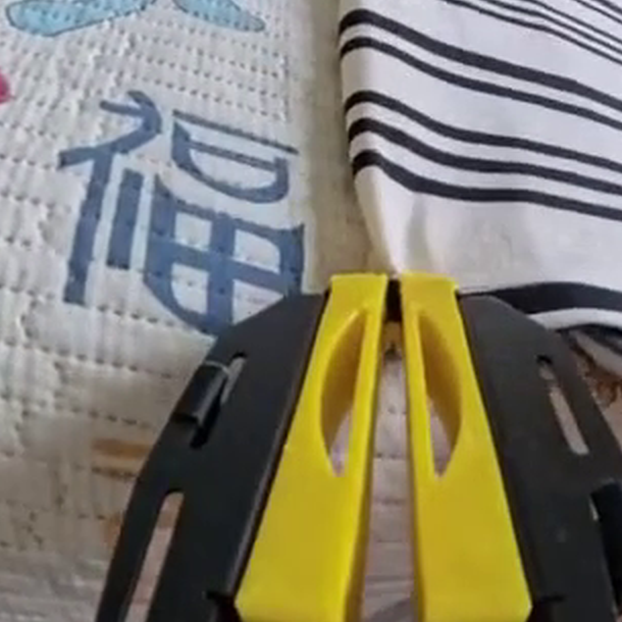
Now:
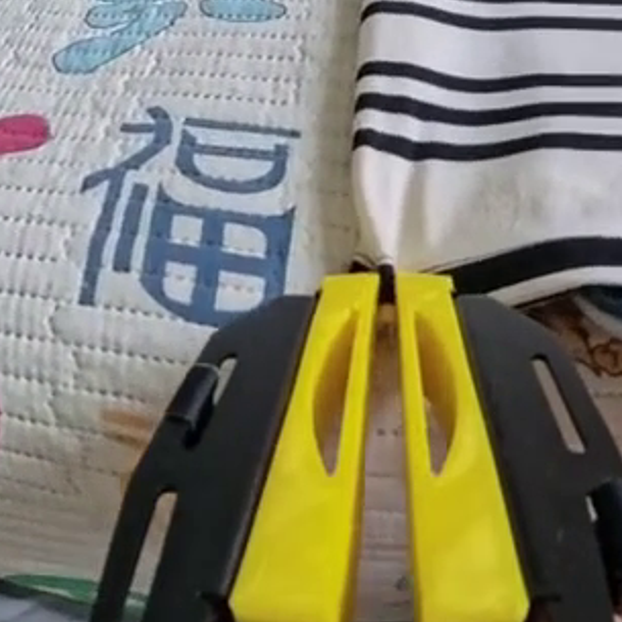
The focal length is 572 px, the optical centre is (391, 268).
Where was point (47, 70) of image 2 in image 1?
[0, 21]
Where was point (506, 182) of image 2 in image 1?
[496, 226]
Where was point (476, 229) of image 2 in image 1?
[478, 264]
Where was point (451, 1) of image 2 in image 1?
[424, 52]
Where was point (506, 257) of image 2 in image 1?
[509, 291]
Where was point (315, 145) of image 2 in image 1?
[310, 166]
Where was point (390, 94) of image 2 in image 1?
[387, 125]
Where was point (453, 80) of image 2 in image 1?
[438, 125]
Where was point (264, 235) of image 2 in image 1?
[276, 249]
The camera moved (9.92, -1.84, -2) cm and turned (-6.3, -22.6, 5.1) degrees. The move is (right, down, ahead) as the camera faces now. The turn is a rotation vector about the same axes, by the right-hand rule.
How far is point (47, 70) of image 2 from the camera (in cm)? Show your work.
Match in image 1: (0, 21)
Lens distortion: too large to triangulate
Depth by eye ≈ 29.1 cm
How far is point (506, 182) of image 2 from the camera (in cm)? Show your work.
Match in image 1: (496, 226)
Lens distortion: small
With the camera's turn undone = (496, 226) rotated by (6.3, 22.6, -5.1) degrees = (758, 126)
Shift in x = 758 − 506 = 252 px
Pixels from centre = 758 − 391 = 367 px
Depth = (focal length × move right − pixels from centre × move ahead) / shift = (572 × 9.92 − 367 × (-2)) / 252 = (5674.24 − (-734)) / 252 = 6408.24 / 252 = 25.4 cm
